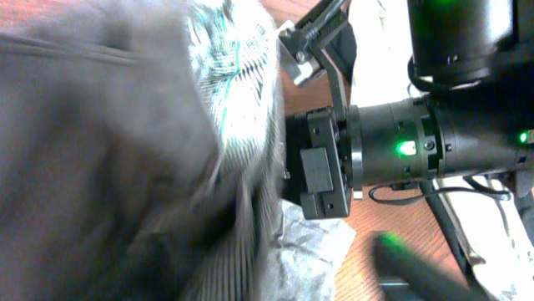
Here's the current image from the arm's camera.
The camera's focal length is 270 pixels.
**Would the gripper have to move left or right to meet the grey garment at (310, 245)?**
right

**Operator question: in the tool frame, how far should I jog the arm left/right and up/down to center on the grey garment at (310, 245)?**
right 1.3 in; down 3.3 in

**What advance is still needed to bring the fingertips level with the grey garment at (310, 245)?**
3.3 in

